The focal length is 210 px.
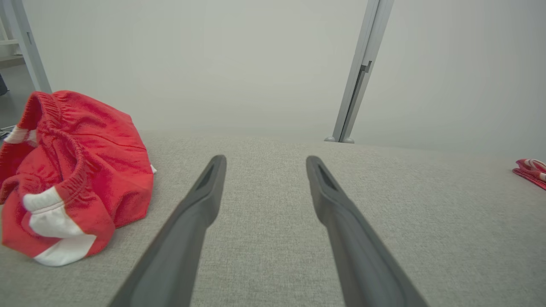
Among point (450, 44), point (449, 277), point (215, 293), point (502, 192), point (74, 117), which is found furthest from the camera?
point (450, 44)

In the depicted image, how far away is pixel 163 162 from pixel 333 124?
56.2 cm

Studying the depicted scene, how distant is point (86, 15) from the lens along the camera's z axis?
0.561m

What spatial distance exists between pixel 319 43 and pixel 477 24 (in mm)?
454

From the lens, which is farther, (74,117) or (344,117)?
(344,117)

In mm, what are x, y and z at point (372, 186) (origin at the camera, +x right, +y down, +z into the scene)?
(147, 57, 303)

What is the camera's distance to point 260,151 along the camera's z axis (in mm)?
376

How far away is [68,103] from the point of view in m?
0.225

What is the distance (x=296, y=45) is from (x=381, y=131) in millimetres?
420

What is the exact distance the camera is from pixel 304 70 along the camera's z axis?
2.071ft

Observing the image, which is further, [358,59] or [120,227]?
[358,59]

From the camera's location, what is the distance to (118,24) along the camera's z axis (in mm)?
573

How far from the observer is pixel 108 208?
193 millimetres

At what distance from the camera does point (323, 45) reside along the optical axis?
0.597 metres

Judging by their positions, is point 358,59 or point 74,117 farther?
point 358,59

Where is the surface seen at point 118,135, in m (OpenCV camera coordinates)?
(-0.190, -0.016, 0.255)

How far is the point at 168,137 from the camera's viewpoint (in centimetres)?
39.9

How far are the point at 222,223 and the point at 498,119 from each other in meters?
0.991

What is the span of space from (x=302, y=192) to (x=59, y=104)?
0.967 feet

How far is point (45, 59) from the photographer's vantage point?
0.615 m

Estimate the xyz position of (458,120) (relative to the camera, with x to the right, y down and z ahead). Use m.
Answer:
(0.648, -0.095, 0.701)

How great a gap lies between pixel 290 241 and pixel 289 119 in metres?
0.532

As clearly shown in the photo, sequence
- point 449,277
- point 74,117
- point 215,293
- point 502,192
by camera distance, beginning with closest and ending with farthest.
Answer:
point 215,293
point 449,277
point 74,117
point 502,192
